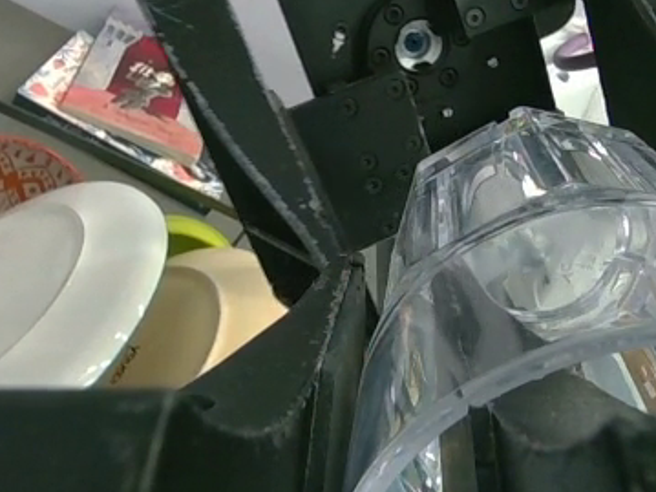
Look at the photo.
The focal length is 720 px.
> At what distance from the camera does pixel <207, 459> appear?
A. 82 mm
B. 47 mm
B.
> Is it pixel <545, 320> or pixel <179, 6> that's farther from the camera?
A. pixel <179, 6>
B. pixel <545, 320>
A.
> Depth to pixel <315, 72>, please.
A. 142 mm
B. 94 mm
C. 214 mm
C.
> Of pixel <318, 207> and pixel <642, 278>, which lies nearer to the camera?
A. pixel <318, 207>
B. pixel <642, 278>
B.
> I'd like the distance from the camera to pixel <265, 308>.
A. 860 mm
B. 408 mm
B.
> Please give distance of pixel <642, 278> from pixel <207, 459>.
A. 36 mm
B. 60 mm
B.
